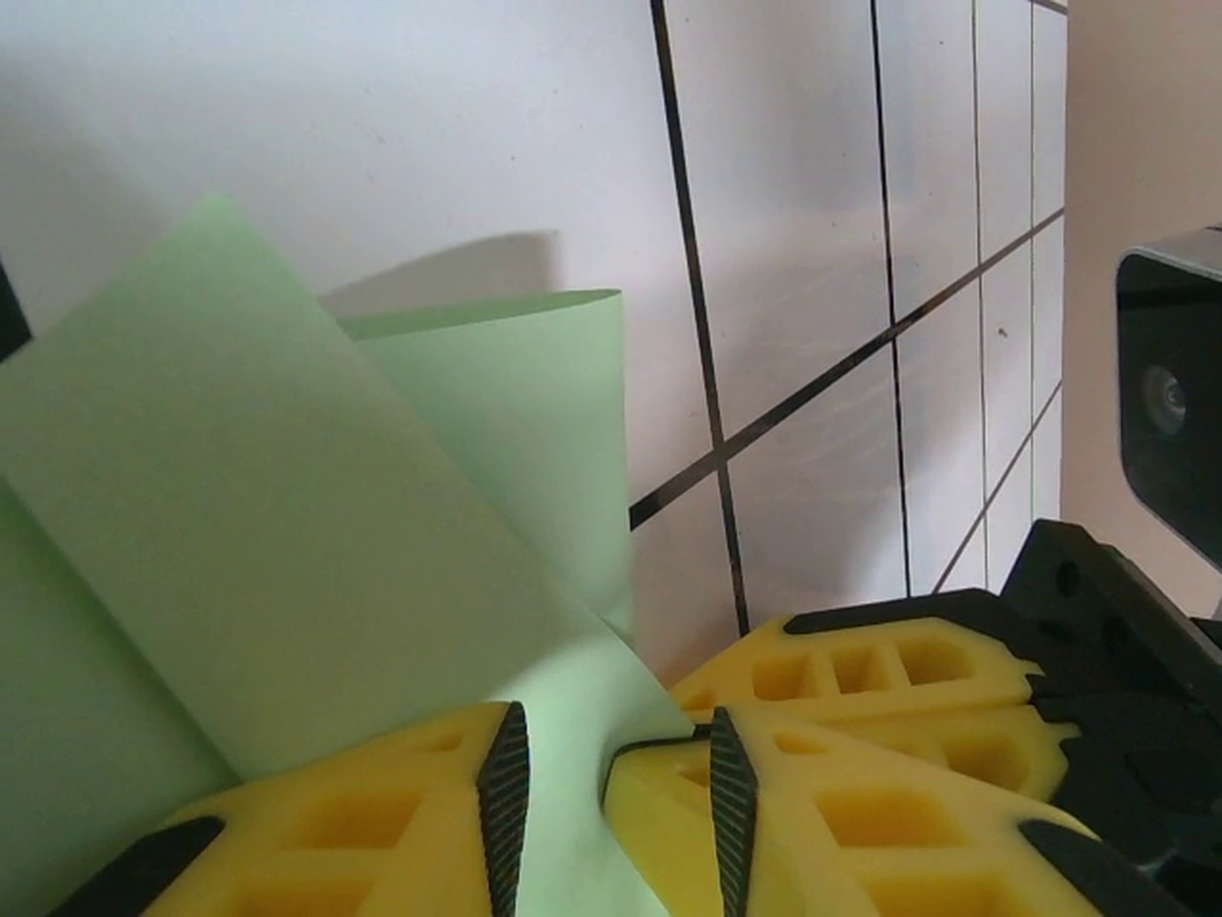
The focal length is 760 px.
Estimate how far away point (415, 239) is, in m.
0.088
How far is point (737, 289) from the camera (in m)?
0.146
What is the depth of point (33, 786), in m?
0.062
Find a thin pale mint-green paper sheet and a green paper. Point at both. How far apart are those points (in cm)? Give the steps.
Thin pale mint-green paper sheet: at (264, 516), depth: about 7.1 cm
Green paper: at (510, 381), depth: about 9.4 cm
Gap across the image: about 2.5 cm
Depth gap = 9.4 - 7.1 = 2.3 cm
Total distance = sqrt(gap across the image^2 + depth gap^2) = sqrt(2.5^2 + 2.3^2) = 3.4 cm
